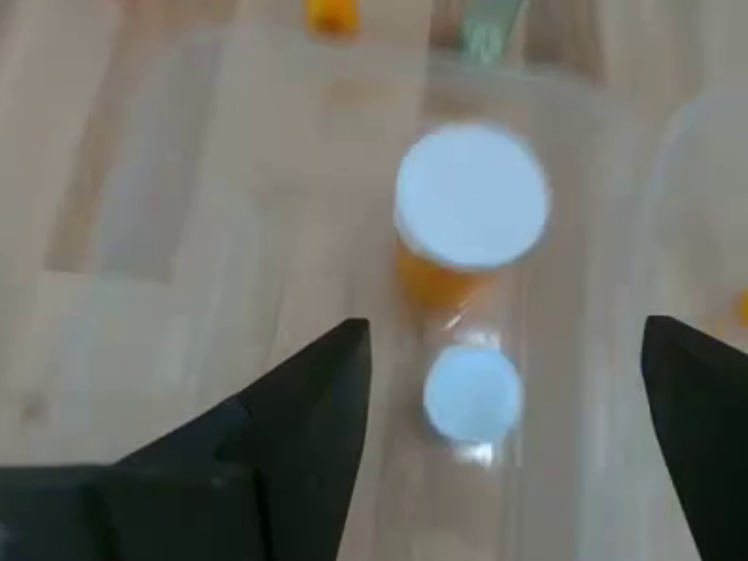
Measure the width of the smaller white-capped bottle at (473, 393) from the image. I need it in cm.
My estimate is 2.6 centimetres.
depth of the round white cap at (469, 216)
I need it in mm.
I'd say 170 millimetres.
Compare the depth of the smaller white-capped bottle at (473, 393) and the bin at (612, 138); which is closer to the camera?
Going with the smaller white-capped bottle.
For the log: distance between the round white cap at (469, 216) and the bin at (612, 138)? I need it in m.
Roughly 0.126 metres.
